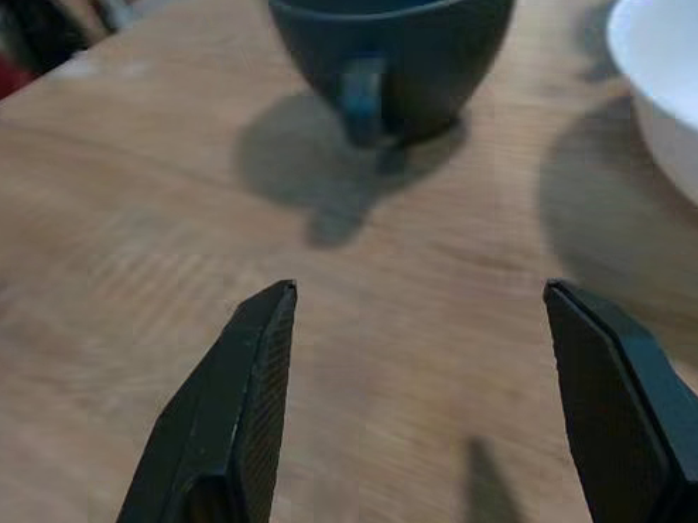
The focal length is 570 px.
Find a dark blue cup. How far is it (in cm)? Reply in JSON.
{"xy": [393, 27], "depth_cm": 17.0}
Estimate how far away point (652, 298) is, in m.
0.143
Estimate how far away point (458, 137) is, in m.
0.212
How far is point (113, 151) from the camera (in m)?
0.245
